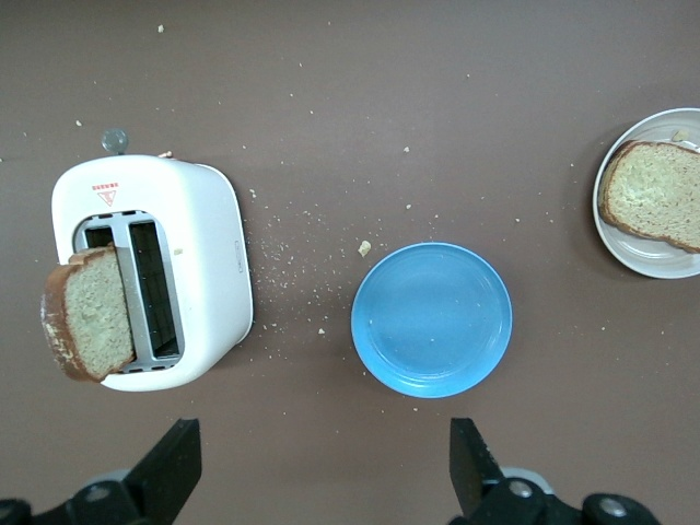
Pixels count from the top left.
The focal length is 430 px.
If this photo were mirrored left to right, would the toaster end up on the left half?
Answer:
No
After a vertical flip (top swapped with bottom), which half of the image would the toaster be in, left or right?
Answer:
Left
